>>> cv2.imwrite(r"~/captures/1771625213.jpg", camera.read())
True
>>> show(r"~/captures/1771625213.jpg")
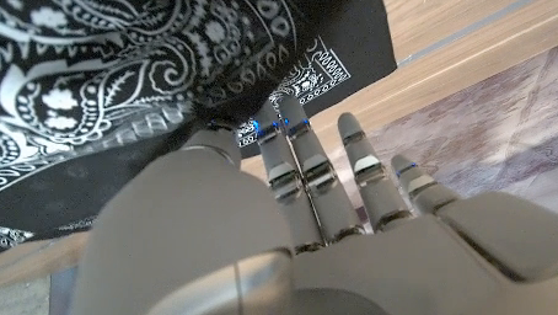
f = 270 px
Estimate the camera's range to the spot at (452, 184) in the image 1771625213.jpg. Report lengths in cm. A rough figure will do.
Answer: ~47cm
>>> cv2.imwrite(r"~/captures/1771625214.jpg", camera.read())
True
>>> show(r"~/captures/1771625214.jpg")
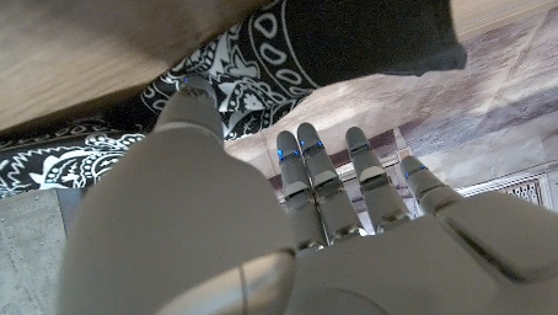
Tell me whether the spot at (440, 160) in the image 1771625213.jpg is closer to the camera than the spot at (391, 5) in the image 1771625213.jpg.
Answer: no
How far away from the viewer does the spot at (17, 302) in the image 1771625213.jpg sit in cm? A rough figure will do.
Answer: ~75cm
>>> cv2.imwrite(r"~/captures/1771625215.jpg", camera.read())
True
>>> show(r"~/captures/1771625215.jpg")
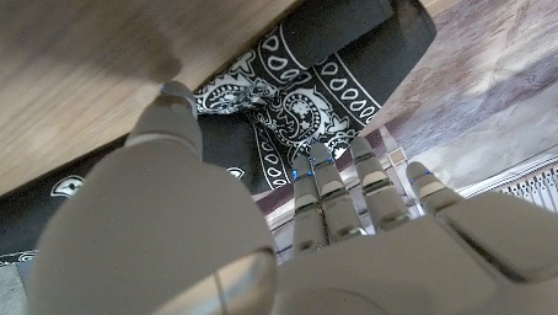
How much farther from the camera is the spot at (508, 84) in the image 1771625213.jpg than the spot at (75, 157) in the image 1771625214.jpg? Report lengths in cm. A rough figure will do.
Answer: 31cm
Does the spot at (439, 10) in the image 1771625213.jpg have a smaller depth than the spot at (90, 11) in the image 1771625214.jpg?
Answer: no
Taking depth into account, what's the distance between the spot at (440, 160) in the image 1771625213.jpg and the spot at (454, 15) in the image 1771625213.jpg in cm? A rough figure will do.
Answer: ~31cm
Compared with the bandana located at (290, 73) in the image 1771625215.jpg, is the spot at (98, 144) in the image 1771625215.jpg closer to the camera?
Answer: no
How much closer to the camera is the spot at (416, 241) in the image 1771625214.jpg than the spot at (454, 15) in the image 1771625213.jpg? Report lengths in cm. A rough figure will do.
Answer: 18cm
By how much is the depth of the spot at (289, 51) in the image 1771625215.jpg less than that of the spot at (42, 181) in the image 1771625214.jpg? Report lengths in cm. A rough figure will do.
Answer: 3cm
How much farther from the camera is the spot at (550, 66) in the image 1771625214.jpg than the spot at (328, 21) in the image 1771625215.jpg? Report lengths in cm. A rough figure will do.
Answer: 37cm
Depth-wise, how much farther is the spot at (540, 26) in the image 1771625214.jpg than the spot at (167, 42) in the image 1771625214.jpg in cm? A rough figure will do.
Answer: ~39cm
